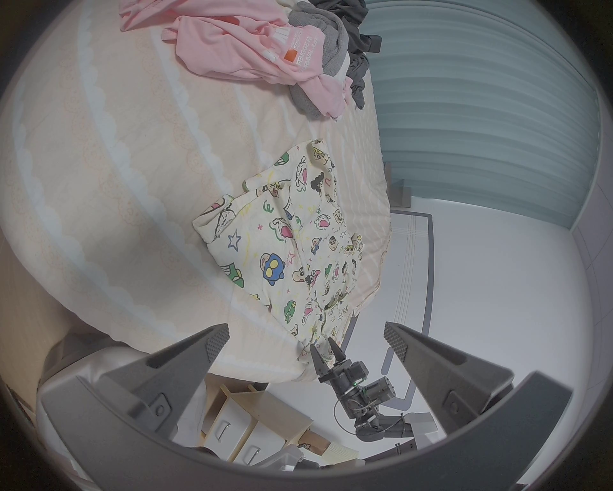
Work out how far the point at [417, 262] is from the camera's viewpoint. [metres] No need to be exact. 1.04 m.
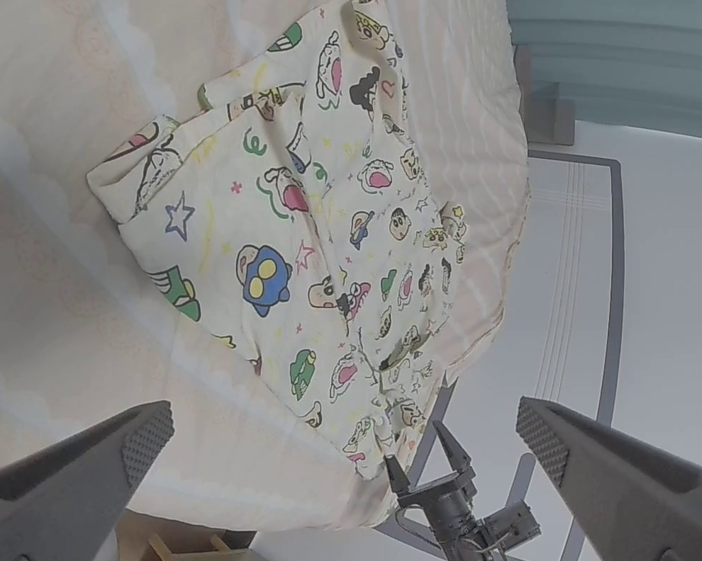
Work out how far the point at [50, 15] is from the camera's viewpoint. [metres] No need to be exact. 0.10 m.
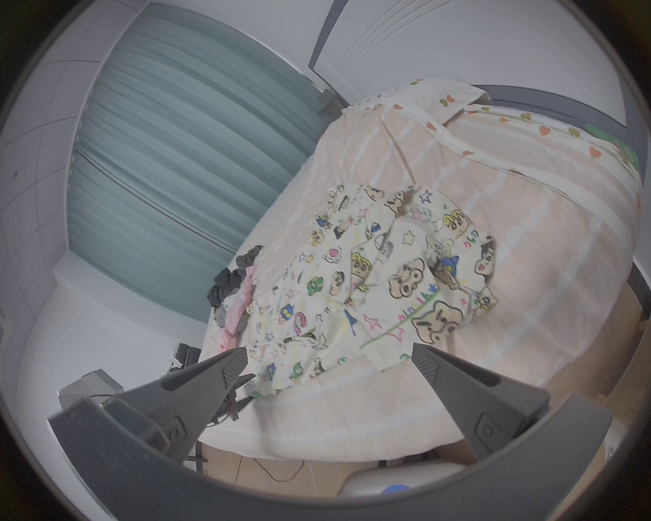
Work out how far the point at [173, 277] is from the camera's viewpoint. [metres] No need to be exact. 1.75 m.
